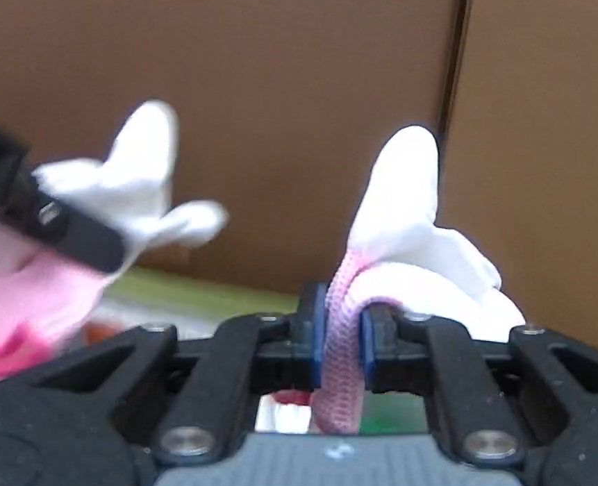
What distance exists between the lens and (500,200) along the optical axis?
0.980 feet

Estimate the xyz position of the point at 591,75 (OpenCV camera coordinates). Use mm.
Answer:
(180, -98, 264)

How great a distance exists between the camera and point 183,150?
30.2cm

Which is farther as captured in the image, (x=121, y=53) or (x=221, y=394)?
(x=121, y=53)

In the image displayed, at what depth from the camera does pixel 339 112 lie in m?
0.290

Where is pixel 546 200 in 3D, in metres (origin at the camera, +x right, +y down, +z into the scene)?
(0.157, -0.023, 0.297)

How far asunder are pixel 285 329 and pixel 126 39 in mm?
243

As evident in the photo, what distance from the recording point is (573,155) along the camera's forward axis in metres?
0.284

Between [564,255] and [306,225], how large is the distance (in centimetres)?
17.4

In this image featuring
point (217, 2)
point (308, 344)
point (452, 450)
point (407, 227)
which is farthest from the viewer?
point (217, 2)

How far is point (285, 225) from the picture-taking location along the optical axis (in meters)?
0.319

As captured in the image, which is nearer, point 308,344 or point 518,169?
point 308,344

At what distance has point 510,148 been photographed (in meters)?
0.286

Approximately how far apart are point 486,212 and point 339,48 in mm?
135

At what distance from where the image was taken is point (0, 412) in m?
0.059

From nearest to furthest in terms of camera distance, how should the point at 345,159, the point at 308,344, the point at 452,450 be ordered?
the point at 452,450
the point at 308,344
the point at 345,159

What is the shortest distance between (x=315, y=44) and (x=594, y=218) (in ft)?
0.701

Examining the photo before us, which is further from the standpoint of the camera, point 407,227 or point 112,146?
point 112,146

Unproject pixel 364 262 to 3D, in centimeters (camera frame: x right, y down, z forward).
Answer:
(1.6, 0.5, 12.8)

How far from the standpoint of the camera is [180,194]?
12.32 inches

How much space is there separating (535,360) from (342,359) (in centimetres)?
5.2

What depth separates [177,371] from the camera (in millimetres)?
85

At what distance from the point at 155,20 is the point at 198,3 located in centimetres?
2.8
